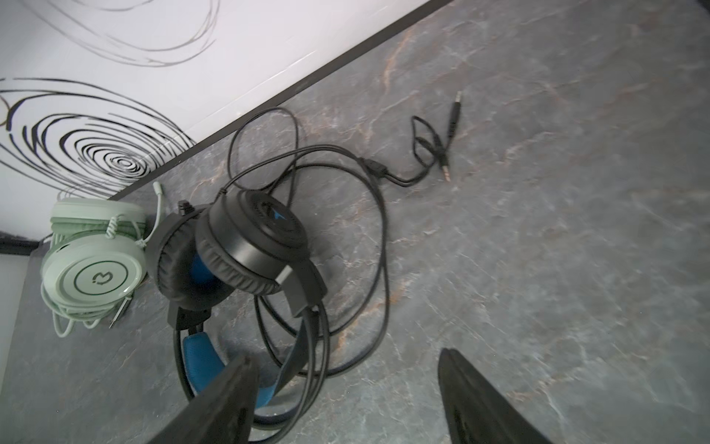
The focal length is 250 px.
To be horizontally centred in the photo, the mint-green headset would need to move right.
To place the mint-green headset at the big earcup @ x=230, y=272, the robot would have to move it horizontally to the right in the image.
In distance from the camera, the big earcup compared with the mint-green headset is closer.
